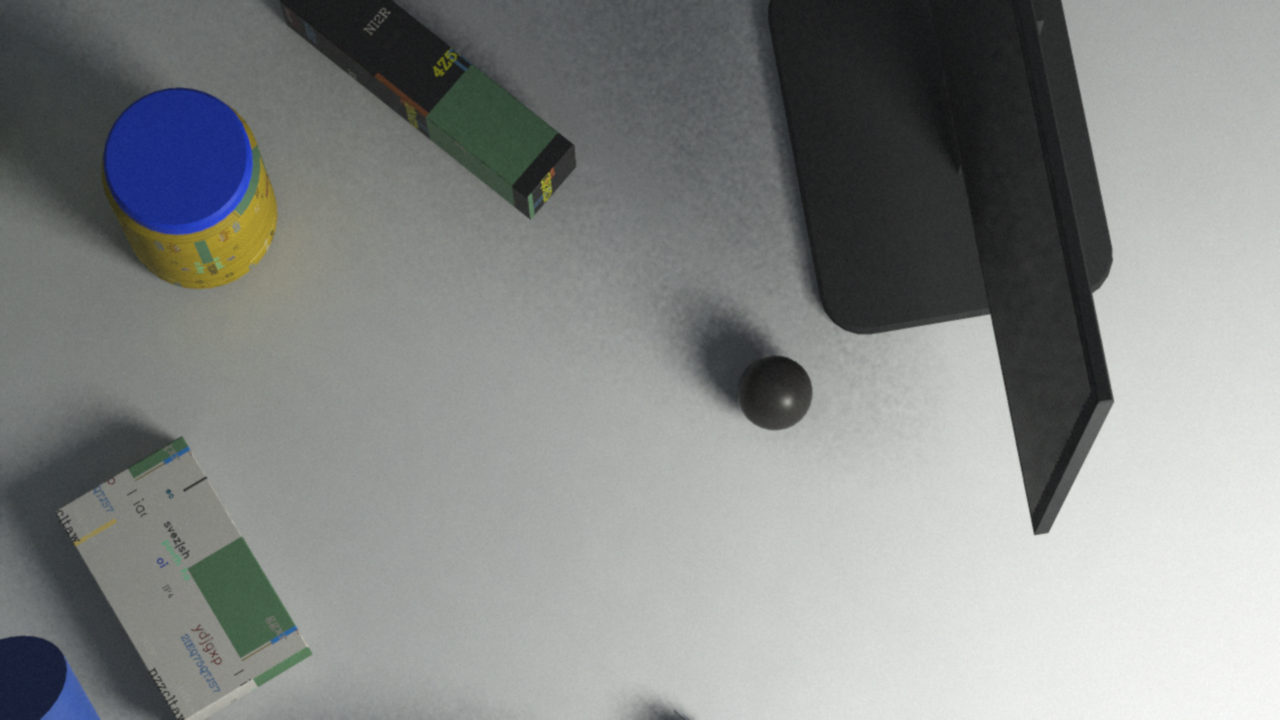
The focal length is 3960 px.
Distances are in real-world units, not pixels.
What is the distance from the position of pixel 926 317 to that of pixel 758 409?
0.116 metres

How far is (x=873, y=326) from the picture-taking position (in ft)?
7.403

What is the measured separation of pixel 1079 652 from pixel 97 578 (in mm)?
552

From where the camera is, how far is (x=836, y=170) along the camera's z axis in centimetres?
227.8

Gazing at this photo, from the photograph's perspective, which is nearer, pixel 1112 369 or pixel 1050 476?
pixel 1050 476

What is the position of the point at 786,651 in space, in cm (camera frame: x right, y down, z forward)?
(8.2, 16.4, 222.4)

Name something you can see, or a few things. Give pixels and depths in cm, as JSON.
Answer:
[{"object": "jar", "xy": [189, 188], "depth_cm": 215.8}]

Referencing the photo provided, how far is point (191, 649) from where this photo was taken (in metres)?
2.199

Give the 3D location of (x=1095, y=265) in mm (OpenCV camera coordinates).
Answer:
(261, -54, 2264)

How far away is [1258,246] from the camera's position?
7.469ft

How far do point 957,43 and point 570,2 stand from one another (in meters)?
0.302

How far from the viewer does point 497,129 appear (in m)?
2.248

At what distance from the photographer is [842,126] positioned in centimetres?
228.4

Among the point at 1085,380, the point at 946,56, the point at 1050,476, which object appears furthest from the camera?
the point at 946,56

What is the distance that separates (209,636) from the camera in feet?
7.220

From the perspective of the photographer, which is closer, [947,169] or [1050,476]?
[1050,476]

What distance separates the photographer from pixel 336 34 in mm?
2261

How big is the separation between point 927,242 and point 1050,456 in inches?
11.45
